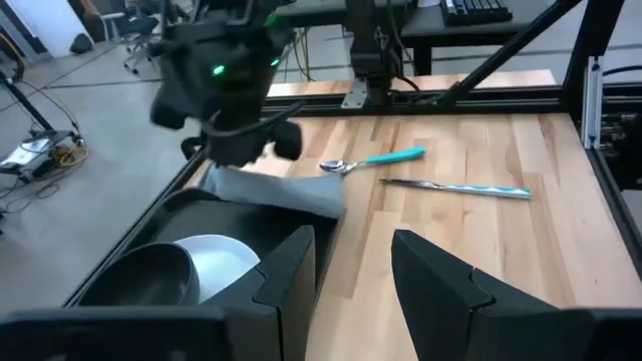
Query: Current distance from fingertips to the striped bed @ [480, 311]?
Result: I don't see a striped bed.
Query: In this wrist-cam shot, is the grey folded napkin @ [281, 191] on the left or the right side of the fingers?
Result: left
